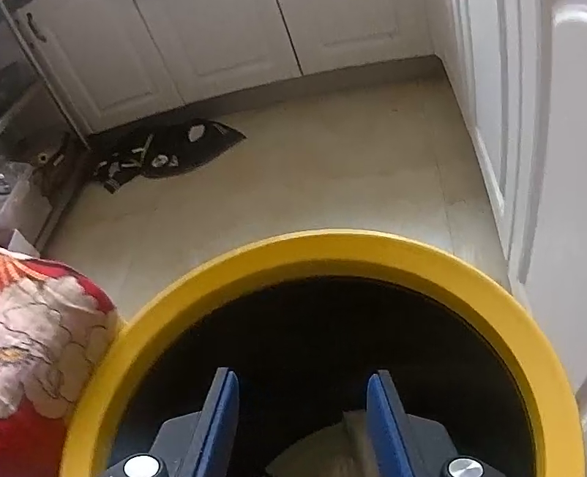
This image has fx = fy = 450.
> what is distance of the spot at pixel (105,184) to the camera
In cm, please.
Around 147.0 centimetres
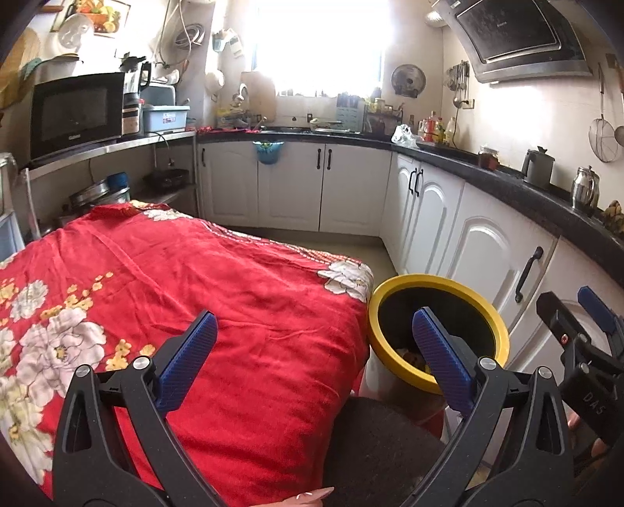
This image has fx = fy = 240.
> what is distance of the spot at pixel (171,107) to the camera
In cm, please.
Around 104.6 centimetres
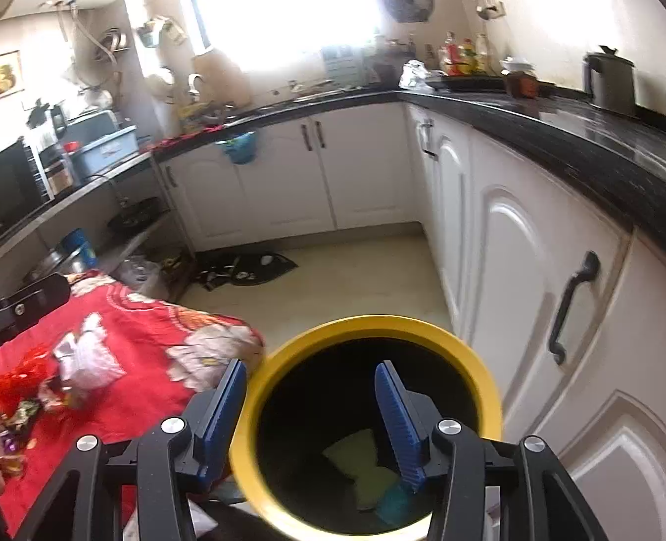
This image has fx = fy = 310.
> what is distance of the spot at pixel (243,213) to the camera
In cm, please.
Around 150.5 centimetres
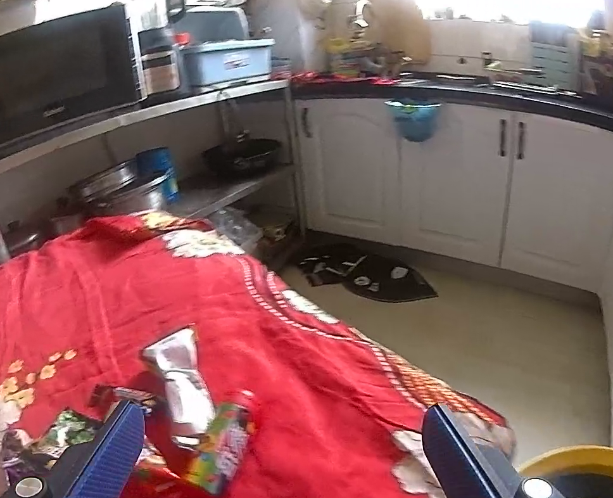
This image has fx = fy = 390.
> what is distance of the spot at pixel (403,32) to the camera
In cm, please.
Around 158.9 centimetres
